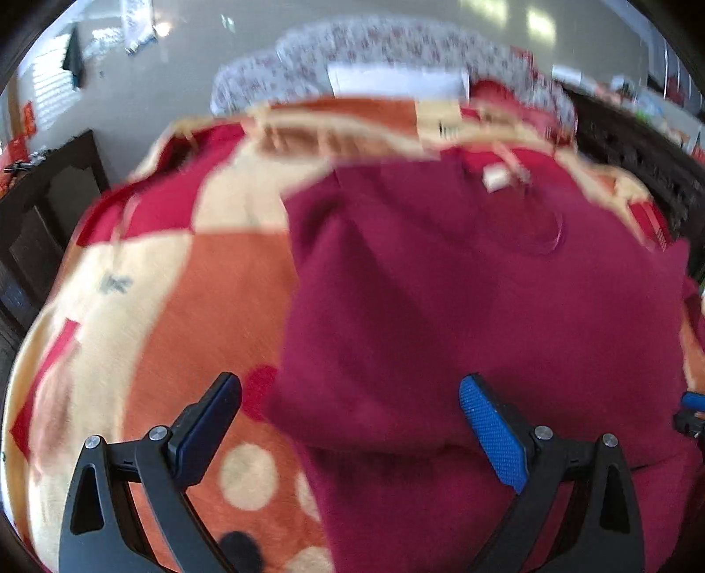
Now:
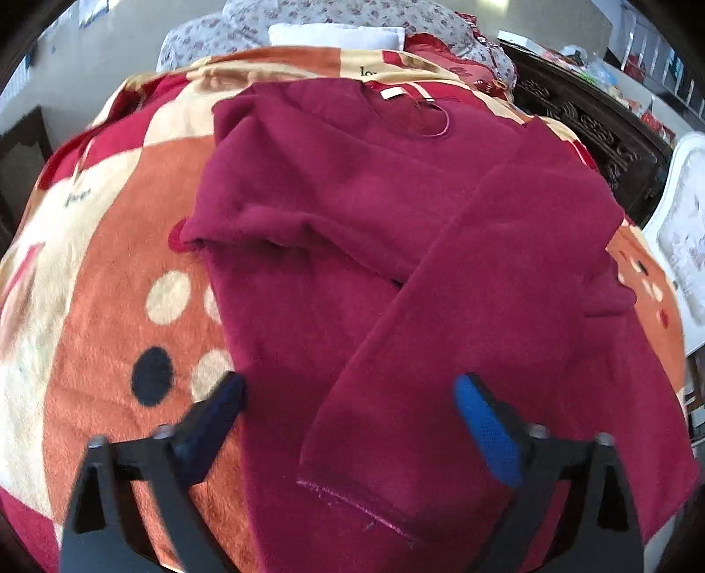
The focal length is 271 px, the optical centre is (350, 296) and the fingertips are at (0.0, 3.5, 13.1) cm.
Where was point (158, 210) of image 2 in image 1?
[221, 346]
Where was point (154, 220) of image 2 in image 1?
[217, 362]
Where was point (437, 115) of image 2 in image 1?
[547, 216]
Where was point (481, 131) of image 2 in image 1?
[592, 235]
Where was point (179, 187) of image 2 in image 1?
[246, 314]
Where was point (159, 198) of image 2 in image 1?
[220, 325]
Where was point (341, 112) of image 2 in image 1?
[446, 214]
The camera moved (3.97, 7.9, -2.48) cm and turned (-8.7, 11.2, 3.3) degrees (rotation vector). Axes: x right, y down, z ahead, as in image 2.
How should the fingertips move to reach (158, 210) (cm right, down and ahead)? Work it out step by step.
In image 1: (221, 346)
Lens distortion: too large to triangulate
Depth ≈ 16.0 cm
Right of the camera ≈ -14.6 cm
Down from the camera ≈ -6.5 cm
From the fingertips = (right, down, depth) - fingertips = (-14.6, -6.5, 16.0) - (0.0, 3.5, 13.1) = (-14.6, -10.0, 2.9) cm
Between the fingers? no
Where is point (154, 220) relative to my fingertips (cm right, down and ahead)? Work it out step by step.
In image 1: (217, 362)
Lens distortion: too large to triangulate
Depth ≈ 15.6 cm
Right of the camera ≈ -14.5 cm
Down from the camera ≈ -5.6 cm
From the fingertips = (right, down, depth) - fingertips = (-14.5, -5.6, 15.6) - (0.0, 3.5, 13.1) = (-14.5, -9.1, 2.5) cm
Between the fingers? no
